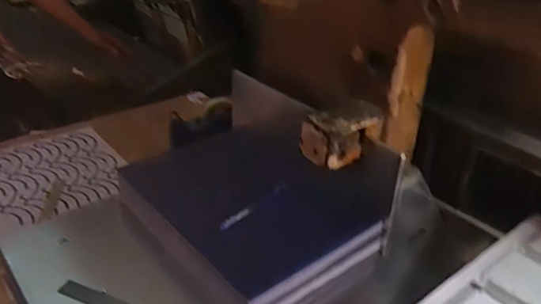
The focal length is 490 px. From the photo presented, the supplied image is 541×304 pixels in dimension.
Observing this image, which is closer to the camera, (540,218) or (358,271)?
(358,271)

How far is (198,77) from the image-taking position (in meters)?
1.332

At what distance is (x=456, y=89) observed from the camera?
721 mm

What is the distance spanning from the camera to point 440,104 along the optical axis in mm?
733

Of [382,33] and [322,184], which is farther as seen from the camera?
[322,184]

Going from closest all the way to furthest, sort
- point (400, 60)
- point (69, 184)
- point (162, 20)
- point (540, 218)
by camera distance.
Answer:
point (400, 60)
point (540, 218)
point (69, 184)
point (162, 20)

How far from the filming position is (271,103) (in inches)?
33.71

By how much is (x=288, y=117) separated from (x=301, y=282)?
0.337 meters

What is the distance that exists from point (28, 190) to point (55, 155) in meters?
0.104

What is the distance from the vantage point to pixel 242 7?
131.8 cm

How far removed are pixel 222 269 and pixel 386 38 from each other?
1.305 ft

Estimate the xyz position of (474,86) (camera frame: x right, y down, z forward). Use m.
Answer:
(0.296, -0.095, 0.714)

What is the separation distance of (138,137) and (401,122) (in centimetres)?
56.9

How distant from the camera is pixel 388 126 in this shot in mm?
676

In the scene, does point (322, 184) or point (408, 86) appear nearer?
point (408, 86)

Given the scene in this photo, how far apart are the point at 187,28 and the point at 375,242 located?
2.992 ft

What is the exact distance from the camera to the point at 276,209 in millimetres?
820

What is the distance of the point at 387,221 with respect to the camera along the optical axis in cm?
67.2

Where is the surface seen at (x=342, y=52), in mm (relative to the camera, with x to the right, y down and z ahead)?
(100, -139, 686)

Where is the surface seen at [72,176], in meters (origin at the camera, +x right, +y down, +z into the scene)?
(-0.377, 0.046, 0.935)

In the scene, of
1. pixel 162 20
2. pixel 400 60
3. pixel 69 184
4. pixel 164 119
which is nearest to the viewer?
pixel 400 60

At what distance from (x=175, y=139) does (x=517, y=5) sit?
60.1cm

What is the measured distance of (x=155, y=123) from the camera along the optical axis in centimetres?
105.9
